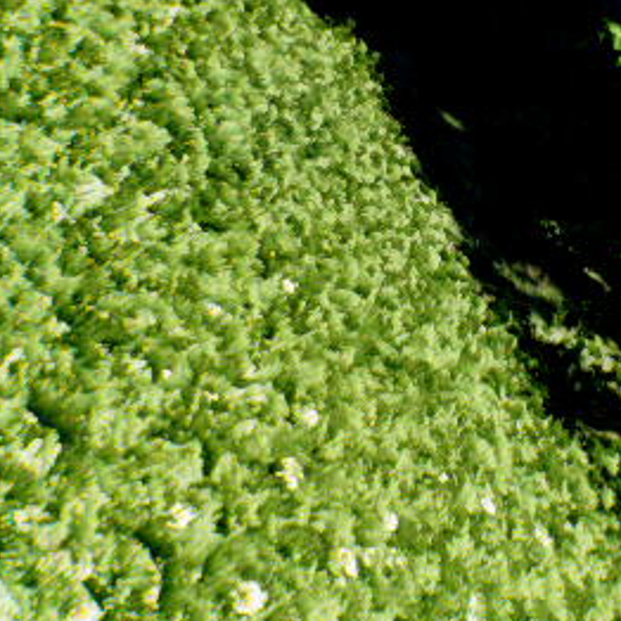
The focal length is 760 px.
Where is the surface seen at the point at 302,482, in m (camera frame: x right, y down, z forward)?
(0.00, 0.51, 2.57)

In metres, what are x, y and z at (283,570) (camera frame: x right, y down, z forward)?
(-0.05, 0.69, 2.35)

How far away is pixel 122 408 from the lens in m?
2.28

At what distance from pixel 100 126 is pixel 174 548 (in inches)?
54.8

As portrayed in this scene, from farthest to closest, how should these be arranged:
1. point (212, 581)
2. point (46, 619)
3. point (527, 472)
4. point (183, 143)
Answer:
point (527, 472), point (183, 143), point (212, 581), point (46, 619)

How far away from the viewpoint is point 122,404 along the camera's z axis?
2194mm

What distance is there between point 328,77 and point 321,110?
0.39 m

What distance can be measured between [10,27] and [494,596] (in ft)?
8.43

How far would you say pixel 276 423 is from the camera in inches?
104

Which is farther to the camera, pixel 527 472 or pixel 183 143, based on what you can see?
pixel 527 472

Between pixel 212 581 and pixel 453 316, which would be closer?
pixel 212 581

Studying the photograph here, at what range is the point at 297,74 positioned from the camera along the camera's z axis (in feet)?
13.2

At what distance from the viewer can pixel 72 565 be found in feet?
6.18

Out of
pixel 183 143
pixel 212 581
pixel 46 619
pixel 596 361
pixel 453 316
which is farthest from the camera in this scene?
pixel 596 361

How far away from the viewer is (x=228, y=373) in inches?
102

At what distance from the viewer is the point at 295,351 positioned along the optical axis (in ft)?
9.42

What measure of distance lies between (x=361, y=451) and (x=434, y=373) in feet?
2.54

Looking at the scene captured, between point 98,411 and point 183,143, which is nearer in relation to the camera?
point 98,411

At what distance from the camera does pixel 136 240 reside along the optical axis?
2.67 m

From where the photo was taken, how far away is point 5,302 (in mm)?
2094

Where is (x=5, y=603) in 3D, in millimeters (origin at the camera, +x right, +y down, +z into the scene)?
(-593, 572, 1884)

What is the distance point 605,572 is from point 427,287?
1552mm

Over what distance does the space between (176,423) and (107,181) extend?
32.4 inches
